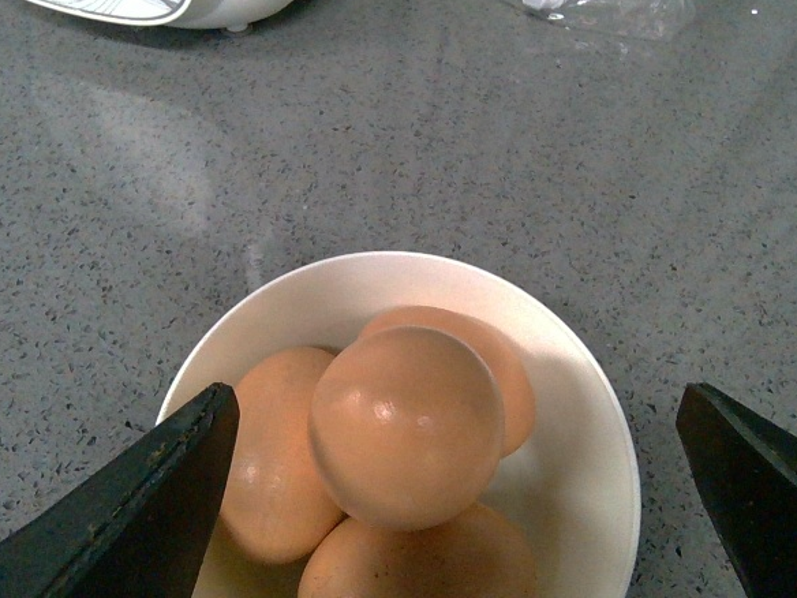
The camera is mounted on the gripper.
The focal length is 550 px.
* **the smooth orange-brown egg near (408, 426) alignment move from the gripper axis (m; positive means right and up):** [-0.007, -0.004]
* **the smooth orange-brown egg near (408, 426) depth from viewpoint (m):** 0.099
